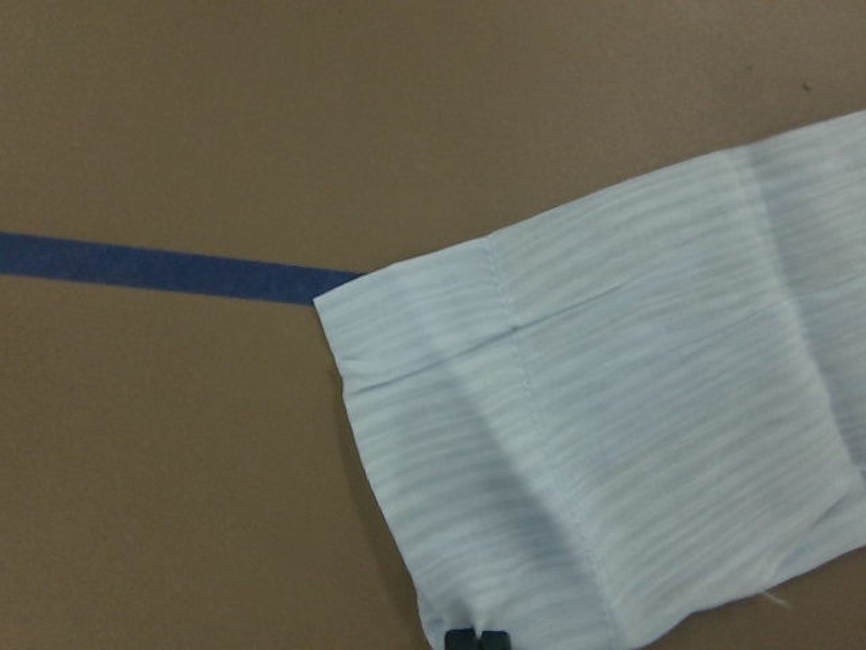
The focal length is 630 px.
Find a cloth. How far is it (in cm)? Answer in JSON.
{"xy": [605, 393], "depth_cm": 17.3}
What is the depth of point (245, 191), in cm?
16.2
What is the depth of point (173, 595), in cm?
15.0
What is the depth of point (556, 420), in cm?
17.0
